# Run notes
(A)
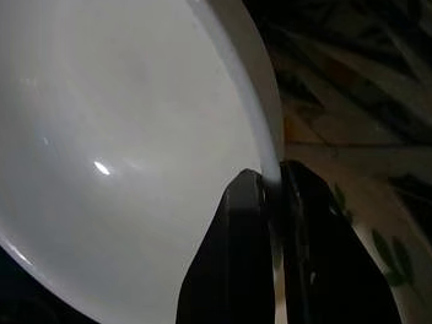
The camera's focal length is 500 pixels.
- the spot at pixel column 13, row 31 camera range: 6 inches.
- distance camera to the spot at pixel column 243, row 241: 3 inches.
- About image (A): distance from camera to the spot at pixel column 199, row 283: 3 inches.
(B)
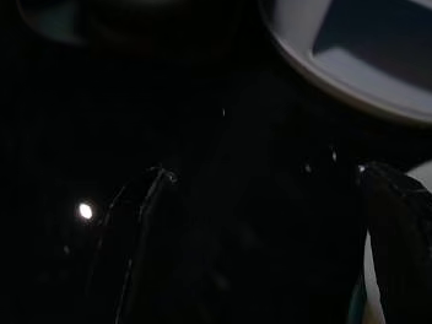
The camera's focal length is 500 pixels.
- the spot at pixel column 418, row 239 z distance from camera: 3 inches.
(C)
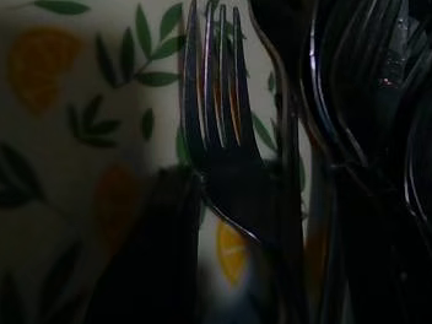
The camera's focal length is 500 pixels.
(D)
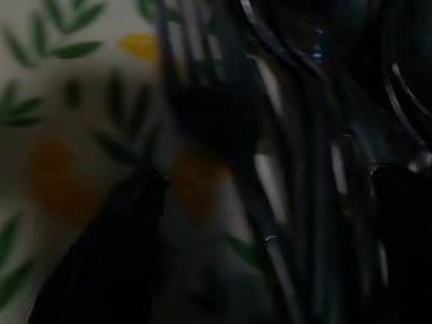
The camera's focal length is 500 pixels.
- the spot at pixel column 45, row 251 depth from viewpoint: 4 inches.
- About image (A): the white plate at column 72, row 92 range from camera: 7 inches.
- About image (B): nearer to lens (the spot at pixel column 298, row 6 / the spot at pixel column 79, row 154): The spot at pixel column 79, row 154.
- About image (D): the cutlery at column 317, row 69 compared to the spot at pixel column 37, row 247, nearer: The spot at pixel column 37, row 247.
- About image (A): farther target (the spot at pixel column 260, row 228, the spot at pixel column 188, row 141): The spot at pixel column 188, row 141.
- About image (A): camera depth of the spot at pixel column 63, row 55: 6 inches.
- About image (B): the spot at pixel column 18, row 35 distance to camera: 14 inches.
